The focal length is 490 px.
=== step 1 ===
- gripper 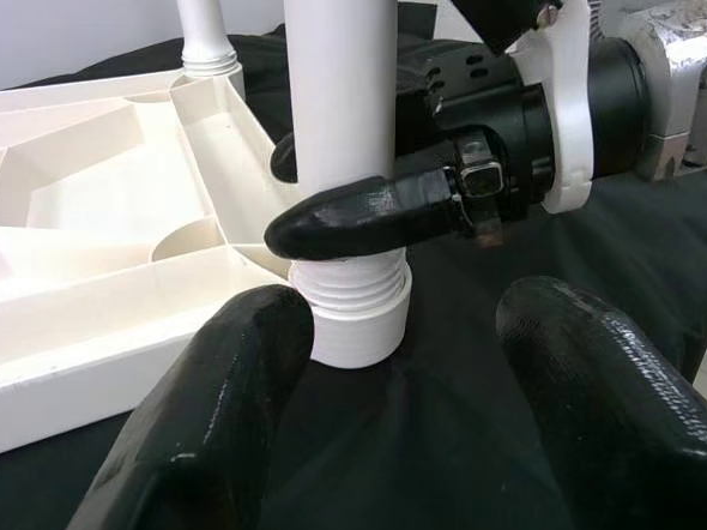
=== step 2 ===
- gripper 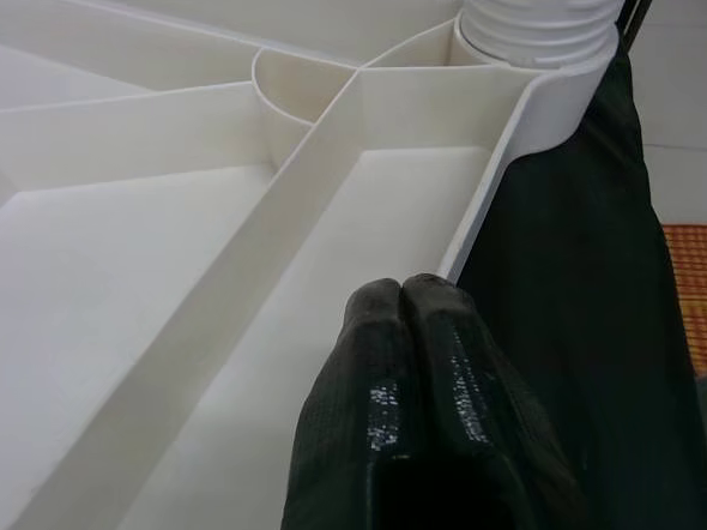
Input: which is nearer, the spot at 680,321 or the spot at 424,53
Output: the spot at 680,321
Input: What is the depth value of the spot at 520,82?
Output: 18.7cm
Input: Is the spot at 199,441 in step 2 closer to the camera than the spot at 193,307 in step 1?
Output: yes
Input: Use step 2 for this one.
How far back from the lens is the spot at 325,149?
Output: 19.0cm
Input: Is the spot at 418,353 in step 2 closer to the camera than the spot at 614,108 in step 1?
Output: yes
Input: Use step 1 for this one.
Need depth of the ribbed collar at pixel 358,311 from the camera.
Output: 20.0cm
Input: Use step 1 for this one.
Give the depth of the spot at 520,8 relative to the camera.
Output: 12.7cm
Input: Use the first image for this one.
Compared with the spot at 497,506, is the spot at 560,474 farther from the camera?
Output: no
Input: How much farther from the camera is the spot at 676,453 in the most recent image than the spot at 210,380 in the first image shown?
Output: 5.9cm
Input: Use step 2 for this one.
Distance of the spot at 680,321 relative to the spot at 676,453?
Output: 4.6cm
